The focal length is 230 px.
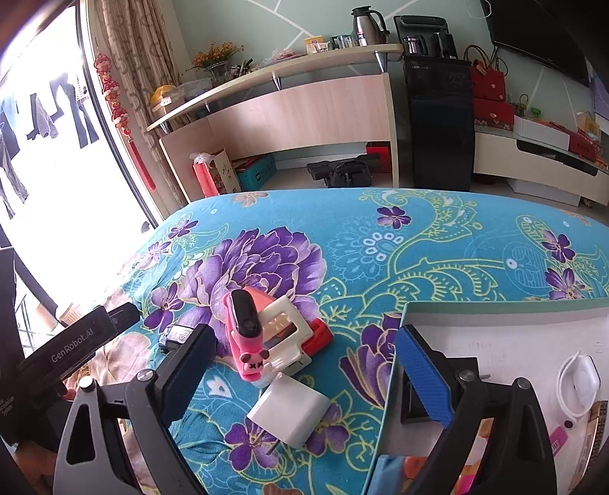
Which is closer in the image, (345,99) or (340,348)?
(340,348)

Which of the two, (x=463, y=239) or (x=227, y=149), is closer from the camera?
(x=463, y=239)

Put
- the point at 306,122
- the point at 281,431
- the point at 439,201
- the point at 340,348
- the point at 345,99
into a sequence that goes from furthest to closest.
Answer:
the point at 306,122 → the point at 345,99 → the point at 439,201 → the point at 340,348 → the point at 281,431

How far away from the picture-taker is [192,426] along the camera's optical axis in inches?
5.72

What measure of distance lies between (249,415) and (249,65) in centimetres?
177.7

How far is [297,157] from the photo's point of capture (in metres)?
1.586

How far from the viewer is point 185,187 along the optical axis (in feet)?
4.205

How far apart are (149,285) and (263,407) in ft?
0.893

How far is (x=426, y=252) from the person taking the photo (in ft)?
0.734

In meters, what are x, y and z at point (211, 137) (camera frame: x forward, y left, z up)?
(1.401, 0.653, 0.889)

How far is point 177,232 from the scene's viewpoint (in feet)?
1.315

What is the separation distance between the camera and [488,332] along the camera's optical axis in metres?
0.144

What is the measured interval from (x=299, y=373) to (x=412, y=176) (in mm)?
1320

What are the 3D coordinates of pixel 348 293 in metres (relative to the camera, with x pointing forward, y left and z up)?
(0.216, -0.043, -0.030)

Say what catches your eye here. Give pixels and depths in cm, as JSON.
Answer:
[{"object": "flowered blanket", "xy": [438, 251], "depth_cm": 22.0}, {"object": "pink toy", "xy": [244, 343], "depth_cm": 13.8}, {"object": "white tray", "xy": [495, 331], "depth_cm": 14.2}]

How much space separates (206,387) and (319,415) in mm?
106

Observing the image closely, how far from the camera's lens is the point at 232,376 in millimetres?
179

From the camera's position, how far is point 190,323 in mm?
234
